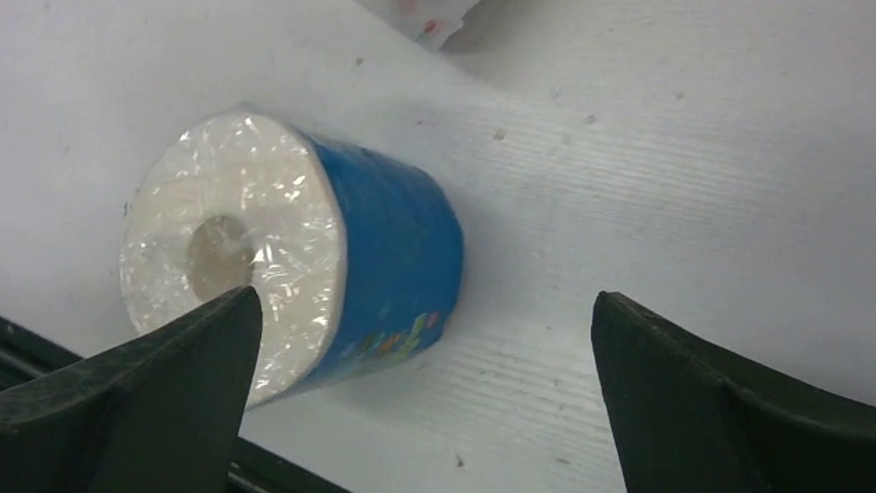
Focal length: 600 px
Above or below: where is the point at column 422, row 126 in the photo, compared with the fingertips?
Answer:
above
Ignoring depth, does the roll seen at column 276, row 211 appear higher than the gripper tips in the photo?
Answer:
yes
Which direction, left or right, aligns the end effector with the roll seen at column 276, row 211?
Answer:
left
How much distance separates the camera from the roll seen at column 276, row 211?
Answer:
21.0 cm
